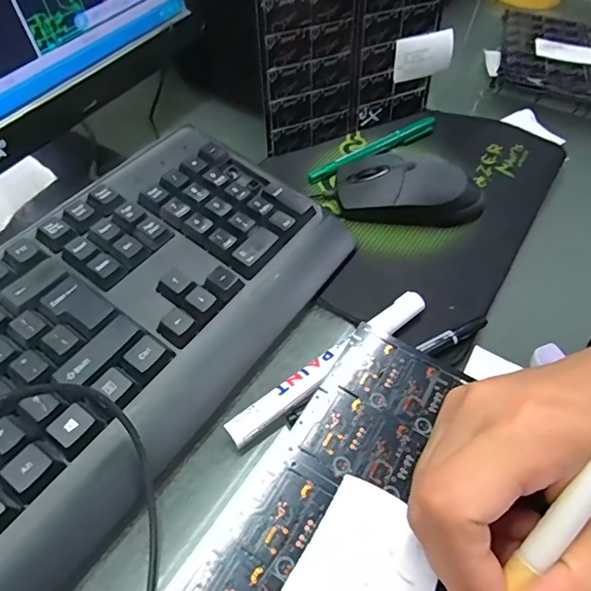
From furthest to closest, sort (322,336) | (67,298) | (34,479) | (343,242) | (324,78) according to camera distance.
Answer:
(324,78)
(343,242)
(322,336)
(67,298)
(34,479)

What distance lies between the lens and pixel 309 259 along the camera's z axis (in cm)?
31.9

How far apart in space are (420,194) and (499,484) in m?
0.233

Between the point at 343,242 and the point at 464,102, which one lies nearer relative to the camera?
the point at 343,242

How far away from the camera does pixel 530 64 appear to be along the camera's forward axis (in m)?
0.459

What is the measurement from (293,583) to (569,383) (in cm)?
13.0

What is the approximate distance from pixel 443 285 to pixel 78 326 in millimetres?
232

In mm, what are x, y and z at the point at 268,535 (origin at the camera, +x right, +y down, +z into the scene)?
(-11, 98, 202)

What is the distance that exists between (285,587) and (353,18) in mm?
362

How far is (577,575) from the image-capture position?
0.512 ft

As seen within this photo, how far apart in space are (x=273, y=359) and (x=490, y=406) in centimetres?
14.9

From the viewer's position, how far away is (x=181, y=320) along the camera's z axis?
0.269m

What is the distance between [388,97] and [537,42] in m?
0.199

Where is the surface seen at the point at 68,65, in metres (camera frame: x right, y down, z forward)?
(-0.142, -0.144, 0.300)

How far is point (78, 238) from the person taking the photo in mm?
289

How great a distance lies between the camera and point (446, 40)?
1.318ft

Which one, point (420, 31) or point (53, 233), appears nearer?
point (53, 233)

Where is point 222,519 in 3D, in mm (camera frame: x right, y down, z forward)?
(-36, 109, 241)

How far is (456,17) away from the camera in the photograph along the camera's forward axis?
64.3 centimetres

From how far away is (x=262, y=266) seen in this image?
0.988ft

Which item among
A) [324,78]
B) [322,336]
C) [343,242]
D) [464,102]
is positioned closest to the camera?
[322,336]

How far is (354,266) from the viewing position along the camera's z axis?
33.6 centimetres

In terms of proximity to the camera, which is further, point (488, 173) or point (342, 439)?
point (488, 173)
